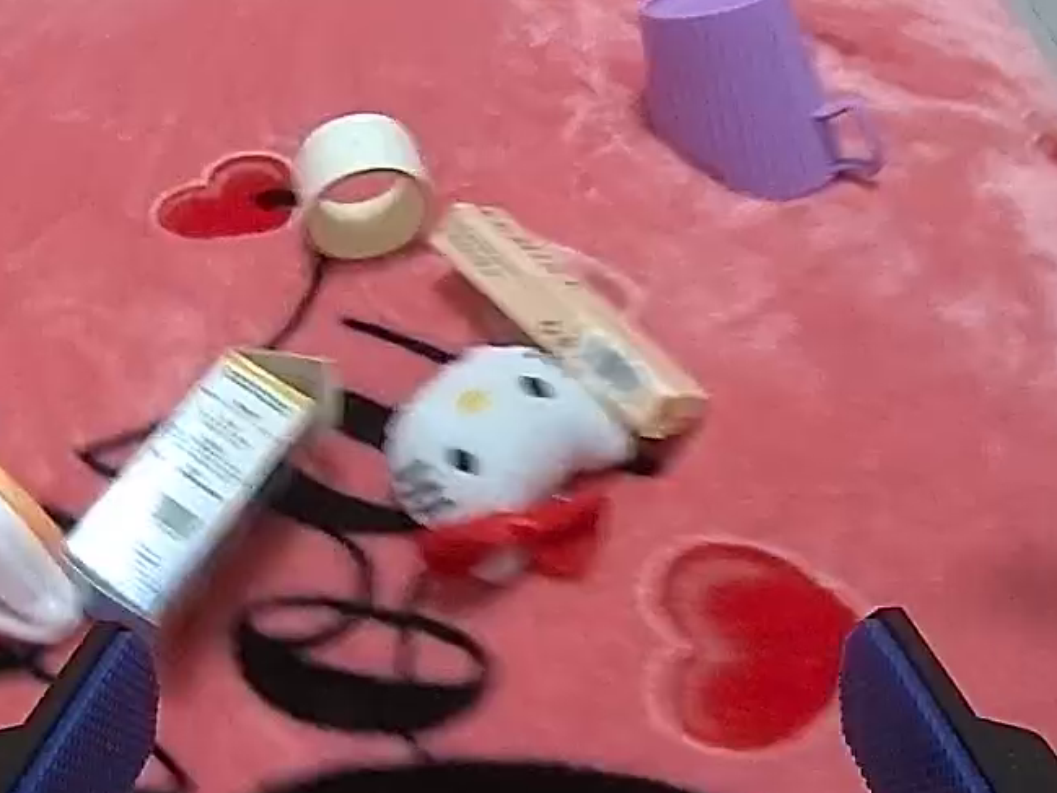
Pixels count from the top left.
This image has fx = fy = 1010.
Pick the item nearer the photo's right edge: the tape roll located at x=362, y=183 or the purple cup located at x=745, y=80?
the purple cup
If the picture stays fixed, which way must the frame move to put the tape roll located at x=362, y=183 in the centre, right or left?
left
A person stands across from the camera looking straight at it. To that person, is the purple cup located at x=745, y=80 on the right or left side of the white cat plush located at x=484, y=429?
left
